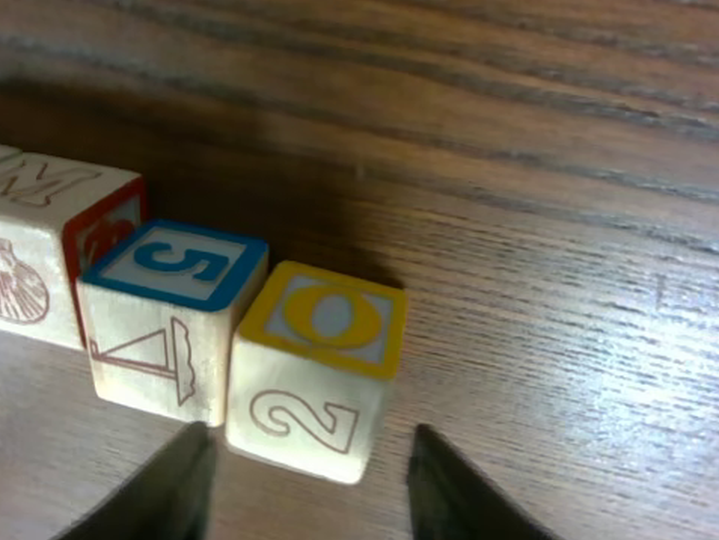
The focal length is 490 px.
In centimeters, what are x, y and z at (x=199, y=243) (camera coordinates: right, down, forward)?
(-3.4, -0.6, 10.1)

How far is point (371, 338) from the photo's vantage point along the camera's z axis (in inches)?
3.65

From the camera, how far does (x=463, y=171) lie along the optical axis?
96 mm

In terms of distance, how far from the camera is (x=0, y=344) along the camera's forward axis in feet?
0.468

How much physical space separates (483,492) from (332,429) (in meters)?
0.032

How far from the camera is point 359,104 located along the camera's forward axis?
9.3cm

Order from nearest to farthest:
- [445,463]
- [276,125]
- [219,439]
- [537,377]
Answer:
[445,463], [276,125], [537,377], [219,439]

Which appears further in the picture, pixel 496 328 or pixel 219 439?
pixel 219 439

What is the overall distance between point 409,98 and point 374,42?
0.012 meters

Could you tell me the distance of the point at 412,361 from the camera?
0.395 feet

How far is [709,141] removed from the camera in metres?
0.088

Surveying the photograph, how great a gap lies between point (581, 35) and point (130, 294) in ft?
0.289

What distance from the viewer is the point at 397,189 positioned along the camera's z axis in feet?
0.327

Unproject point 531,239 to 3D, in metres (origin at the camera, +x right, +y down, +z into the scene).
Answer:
(0.034, -0.006, 0.101)

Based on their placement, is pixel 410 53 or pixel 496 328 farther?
pixel 496 328

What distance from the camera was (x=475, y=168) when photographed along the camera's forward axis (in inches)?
3.77

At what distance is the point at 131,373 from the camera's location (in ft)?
0.308

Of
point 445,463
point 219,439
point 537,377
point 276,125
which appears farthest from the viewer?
point 219,439

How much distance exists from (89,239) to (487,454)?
0.359 feet

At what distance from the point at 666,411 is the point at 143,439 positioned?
0.146 meters

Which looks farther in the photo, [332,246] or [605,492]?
[605,492]

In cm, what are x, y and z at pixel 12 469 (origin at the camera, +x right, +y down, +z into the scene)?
(-13.6, 7.9, 17.8)

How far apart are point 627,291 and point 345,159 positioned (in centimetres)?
6.2
